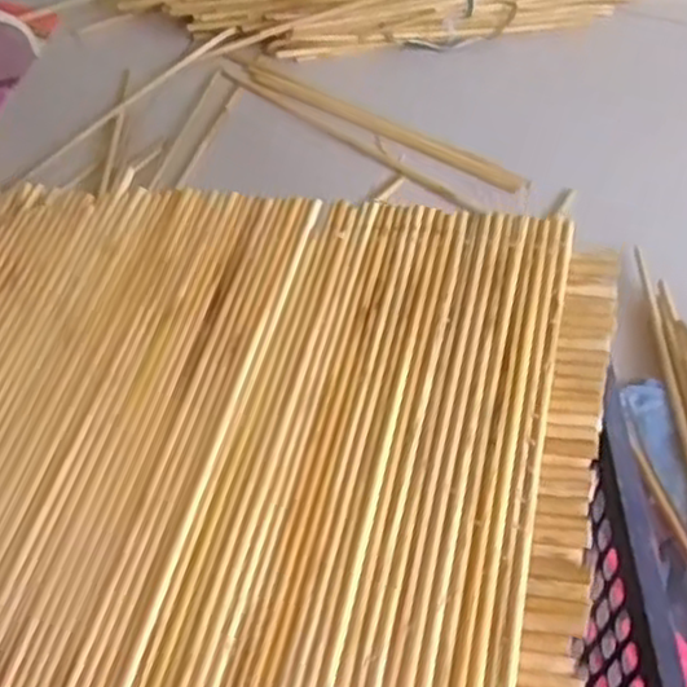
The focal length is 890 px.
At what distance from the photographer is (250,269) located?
2.056 ft

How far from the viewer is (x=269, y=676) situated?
18.03 inches

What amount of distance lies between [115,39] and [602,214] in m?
0.721

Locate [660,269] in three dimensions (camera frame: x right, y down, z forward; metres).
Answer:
(0.400, -0.093, 1.108)

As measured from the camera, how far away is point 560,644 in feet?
1.486

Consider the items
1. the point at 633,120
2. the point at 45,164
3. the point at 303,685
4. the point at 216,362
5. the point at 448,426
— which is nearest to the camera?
the point at 303,685

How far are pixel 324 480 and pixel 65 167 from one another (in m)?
0.741

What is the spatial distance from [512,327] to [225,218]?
0.759ft

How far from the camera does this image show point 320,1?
1.266 meters

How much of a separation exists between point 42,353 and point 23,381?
0.075 feet

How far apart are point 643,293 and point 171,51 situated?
0.725 m

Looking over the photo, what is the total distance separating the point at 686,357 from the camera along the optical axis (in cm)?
94.2

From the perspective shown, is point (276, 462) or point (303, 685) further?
point (276, 462)

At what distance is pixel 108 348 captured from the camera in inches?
23.75

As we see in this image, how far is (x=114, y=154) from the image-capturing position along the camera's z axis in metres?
1.133

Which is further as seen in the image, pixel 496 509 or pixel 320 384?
pixel 320 384

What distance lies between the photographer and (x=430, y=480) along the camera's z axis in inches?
20.09

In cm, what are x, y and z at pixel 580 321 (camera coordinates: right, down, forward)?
(15.2, -1.4, 56.7)

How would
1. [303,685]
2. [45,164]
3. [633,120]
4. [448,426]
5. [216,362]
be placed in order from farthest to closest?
1. [633,120]
2. [45,164]
3. [216,362]
4. [448,426]
5. [303,685]

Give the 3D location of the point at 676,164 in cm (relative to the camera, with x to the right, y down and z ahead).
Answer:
(45.5, -24.4, 119.8)

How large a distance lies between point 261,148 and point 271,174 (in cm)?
4.6

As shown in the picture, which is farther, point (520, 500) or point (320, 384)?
point (320, 384)

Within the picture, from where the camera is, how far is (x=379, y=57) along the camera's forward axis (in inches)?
50.08
